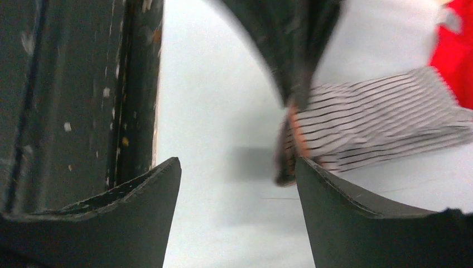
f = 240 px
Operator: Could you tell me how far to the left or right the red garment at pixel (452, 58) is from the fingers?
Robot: right: 28.0 cm
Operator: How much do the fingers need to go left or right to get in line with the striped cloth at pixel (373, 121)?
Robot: right: 15.5 cm
